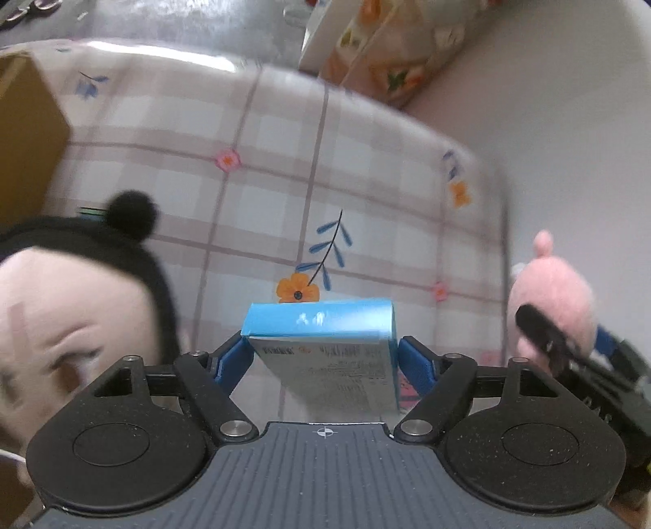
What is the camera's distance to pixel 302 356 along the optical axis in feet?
0.405

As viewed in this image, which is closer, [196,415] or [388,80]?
[196,415]

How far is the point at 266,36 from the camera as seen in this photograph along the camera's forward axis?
2.471 ft

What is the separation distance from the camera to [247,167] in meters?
0.235

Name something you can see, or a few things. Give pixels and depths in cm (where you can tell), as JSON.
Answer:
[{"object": "brown cardboard box", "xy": [25, 134]}, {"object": "blue-and-white carton", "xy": [322, 326], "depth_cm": 11.9}, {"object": "checked tablecloth", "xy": [285, 163], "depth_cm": 24.7}]

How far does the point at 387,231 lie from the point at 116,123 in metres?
0.268

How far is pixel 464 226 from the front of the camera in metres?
0.310

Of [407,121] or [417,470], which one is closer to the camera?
[417,470]

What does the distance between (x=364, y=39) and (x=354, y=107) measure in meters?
0.292

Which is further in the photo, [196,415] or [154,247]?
[154,247]

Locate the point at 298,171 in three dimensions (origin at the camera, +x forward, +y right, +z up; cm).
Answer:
(25.0, -2.4, 8.2)

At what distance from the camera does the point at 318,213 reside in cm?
25.1

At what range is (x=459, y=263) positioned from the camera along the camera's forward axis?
29.9 centimetres

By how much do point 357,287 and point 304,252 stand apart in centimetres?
5.4

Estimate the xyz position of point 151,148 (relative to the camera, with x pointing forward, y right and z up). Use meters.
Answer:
(0.207, -0.144, 0.099)

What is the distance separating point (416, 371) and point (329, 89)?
27.9cm

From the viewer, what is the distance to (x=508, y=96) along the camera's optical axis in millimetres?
327

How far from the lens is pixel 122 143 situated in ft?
0.649
